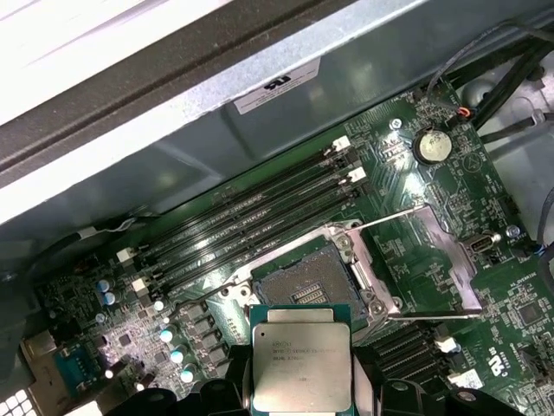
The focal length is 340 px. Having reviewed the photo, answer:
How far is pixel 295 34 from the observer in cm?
7.2

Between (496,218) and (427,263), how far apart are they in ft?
0.173

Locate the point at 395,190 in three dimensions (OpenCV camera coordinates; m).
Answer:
(0.075, -0.014, 0.219)

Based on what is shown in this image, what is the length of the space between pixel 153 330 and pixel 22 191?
0.174 m

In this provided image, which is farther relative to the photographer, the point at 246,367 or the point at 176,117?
the point at 246,367

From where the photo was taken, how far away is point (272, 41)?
0.235 feet

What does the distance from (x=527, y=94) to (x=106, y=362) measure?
1.107 feet

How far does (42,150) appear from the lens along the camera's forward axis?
73 mm

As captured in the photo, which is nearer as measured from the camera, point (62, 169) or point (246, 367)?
point (62, 169)

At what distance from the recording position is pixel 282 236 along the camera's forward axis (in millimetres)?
220

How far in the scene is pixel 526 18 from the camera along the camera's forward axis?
0.188 meters

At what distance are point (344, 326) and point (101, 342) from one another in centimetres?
17.1

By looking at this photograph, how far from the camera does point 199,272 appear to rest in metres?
0.222

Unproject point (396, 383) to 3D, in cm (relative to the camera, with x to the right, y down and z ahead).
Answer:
(3.7, 5.3, 10.6)

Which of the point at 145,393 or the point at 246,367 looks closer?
the point at 145,393

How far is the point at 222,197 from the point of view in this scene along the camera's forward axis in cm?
22.1

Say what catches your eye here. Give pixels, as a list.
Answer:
- cpu cover (453, 259)

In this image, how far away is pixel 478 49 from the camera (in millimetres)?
209
